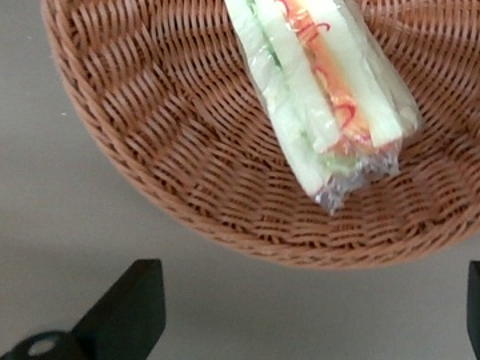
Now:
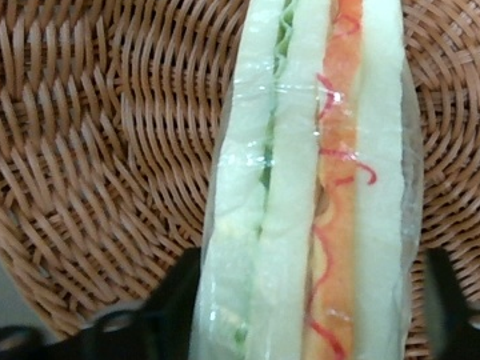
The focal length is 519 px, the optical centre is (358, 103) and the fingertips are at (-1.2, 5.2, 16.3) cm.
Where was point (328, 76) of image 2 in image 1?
out of view
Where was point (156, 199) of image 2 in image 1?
[251, 151]
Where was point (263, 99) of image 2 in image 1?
[255, 29]
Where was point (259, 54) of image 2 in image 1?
[240, 10]
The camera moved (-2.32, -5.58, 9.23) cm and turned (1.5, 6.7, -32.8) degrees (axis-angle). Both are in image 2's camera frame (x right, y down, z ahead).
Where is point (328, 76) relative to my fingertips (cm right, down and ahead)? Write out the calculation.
Same point in image 1: out of view, so can't triangulate
Depth: about 14.5 cm
Right of the camera = (x - centre x) * depth / focal length = (328 - 358) * 14.5 / 519 = -0.8 cm
Down from the camera = (y - centre y) * depth / focal length = (76 - 103) * 14.5 / 519 = -0.8 cm
Offset = (right, down, depth) - fingertips = (-0.8, -0.8, 14.5) - (-1.2, 5.2, 16.3) = (0.4, -6.0, -1.8) cm
Between the fingers? no
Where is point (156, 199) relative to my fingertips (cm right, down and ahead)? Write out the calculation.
Same point in image 1: (251, 151)
Lens distortion: small
With the camera's turn undone = (251, 151) rotated by (-1.5, -6.7, 32.8) degrees = (176, 81)
Shift in y = 81 - 199 = -118 px
Pixels from centre = 81 - 103 = -22 px
Depth = (focal length * move down - pixels from centre * move ahead) / shift = (519 * (-5.58) - (-22) * 9.23) / (-118) = (-2896.02 - (-203.06)) / (-118) = -2692.96 / (-118) = 22.8 cm
Right of the camera = (x - centre x) * depth / focal length = (156 - 358) * 22.8 / 519 = -8.9 cm
Down from the camera = (y - centre y) * depth / focal length = (199 - 103) * 22.8 / 519 = 4.2 cm
Offset = (right, down, depth) - fingertips = (-8.9, 4.2, 22.8) - (-1.2, 5.2, 16.3) = (-7.7, -1.0, 6.5) cm
Between the fingers? no
